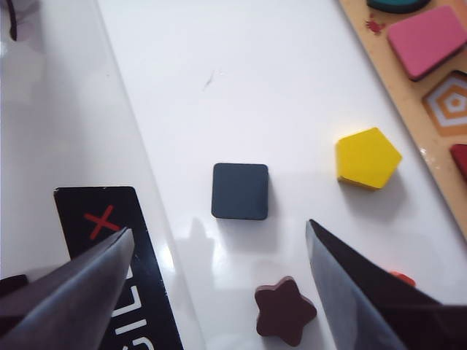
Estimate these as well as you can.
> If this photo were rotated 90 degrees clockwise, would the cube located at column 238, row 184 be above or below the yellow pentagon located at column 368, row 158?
above
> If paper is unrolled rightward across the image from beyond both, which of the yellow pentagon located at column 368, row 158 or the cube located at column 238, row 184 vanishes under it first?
the cube
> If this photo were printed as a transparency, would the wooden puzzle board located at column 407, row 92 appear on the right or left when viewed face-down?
left
